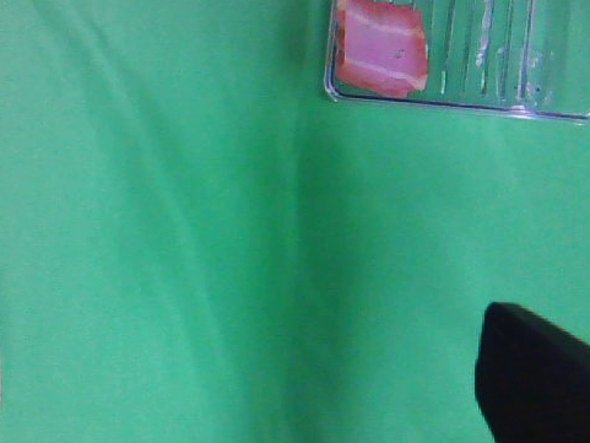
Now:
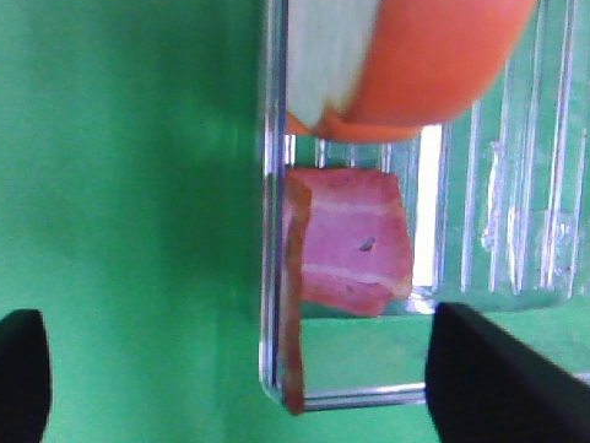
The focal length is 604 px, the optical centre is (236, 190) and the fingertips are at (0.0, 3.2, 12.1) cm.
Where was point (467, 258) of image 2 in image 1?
[465, 73]
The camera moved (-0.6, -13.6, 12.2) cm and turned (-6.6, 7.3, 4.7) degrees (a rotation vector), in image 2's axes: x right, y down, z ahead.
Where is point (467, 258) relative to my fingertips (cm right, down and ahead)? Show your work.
Match in image 1: (465, 73)
Lens distortion: small
With the camera's turn undone = (465, 73) rotated by (6.6, -7.3, -4.7) degrees = (373, -11)
Shift in y = -11 - 258 = -269 px
Pixels from centre = -11 - 190 = -201 px
Depth = (focal length × move down - pixels from centre × move ahead) / shift = (604 × (-13.6) - (-201) × 12.2) / (-269) = (-8214.4 - (-2452.2)) / (-269) = -5762.2 / (-269) = 21.4 cm
Right of the camera = (x - centre x) × depth / focal length = (467 - 236) × 21.4 / 604 = 8.2 cm
Down from the camera = (y - centre y) × depth / focal length = (258 - 190) × 21.4 / 604 = 2.4 cm
From the fingertips = (right, down, depth) - fingertips = (8.2, 2.4, 21.4) - (0.0, 3.2, 12.1) = (8.2, -0.8, 9.3) cm
Between the fingers? no
